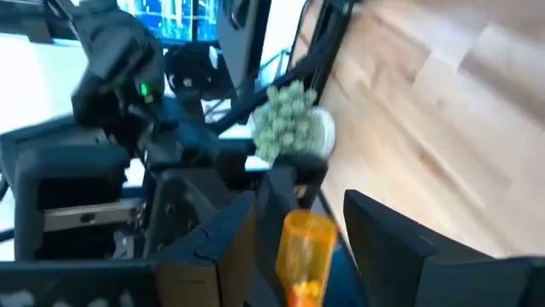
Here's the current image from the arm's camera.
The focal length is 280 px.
(1) If the gripper traveled in a straight line from the camera to each object, which trip would be longer, the translucent orange bottle at pixel column 309, row 231 or the potted plant?
Solution: the potted plant
(2) Which of the potted plant or the translucent orange bottle at pixel column 309, row 231 would a wiper moving downward from the image's top border reach sooner?
Solution: the potted plant
